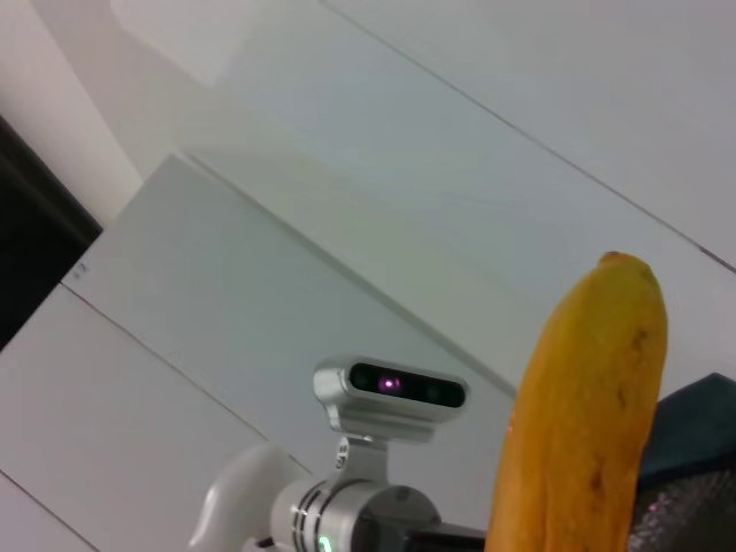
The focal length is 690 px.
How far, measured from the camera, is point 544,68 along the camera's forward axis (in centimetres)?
52.2

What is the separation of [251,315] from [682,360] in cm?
84.6

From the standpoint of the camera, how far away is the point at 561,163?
60.7 centimetres

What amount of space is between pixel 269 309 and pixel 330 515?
3.227 ft

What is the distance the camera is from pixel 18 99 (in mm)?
2013

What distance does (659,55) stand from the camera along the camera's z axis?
44.8 cm

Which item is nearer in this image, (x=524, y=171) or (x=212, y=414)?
(x=524, y=171)

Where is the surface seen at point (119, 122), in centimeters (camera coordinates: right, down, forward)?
(-55.2, -33.5, 150.8)

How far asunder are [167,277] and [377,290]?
1.394ft

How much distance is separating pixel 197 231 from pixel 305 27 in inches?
31.29

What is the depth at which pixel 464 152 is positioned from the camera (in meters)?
0.695

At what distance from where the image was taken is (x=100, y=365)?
1.384 meters

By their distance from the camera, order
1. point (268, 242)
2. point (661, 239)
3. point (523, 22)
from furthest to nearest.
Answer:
point (268, 242)
point (661, 239)
point (523, 22)

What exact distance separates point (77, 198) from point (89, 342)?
1.703m

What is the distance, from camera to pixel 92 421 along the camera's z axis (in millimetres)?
1370

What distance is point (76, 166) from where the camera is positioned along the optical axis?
2285 millimetres

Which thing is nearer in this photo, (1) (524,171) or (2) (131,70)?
(1) (524,171)

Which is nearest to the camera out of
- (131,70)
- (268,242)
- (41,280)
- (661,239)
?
(661,239)

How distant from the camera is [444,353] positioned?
4.452 ft

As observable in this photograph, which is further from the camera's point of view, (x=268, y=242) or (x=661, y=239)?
(x=268, y=242)

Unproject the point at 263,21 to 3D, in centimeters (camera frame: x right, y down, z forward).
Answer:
(-11.7, -26.9, 73.2)

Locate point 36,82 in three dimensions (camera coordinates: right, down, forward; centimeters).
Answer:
(-81.1, -46.9, 167.9)

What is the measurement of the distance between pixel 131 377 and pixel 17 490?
0.308m
